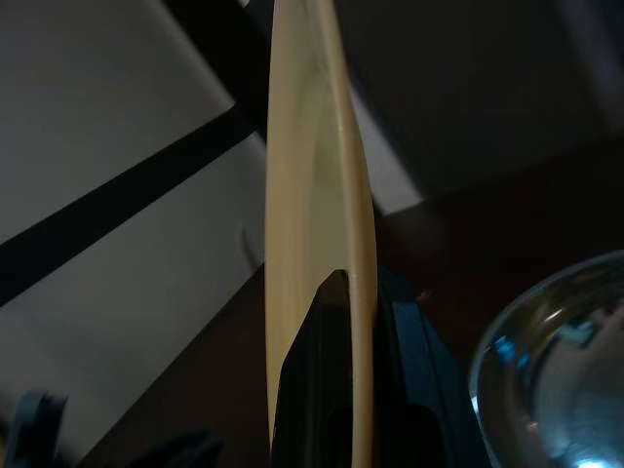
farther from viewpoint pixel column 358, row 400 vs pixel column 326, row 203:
pixel column 326, row 203
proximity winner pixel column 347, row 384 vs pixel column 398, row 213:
pixel column 347, row 384
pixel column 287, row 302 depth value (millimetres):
210
